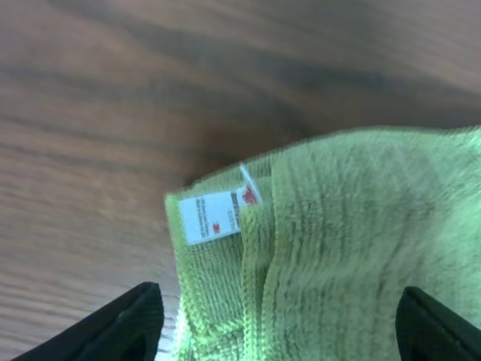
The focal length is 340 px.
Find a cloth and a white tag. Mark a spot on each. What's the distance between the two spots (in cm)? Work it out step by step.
Cloth: at (400, 208), depth ≈ 13.6 cm
White tag: at (209, 210), depth ≈ 13.4 cm
Offset across the image ≈ 7.7 cm
Depth offset = 13.6 - 13.4 = 0.2 cm
Straight-line distance = √(offset across the image² + depth offset²) = √(7.7² + 0.2²) = 7.7 cm
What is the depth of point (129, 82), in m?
0.175
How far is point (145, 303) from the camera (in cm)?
8.9
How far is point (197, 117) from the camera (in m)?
0.176
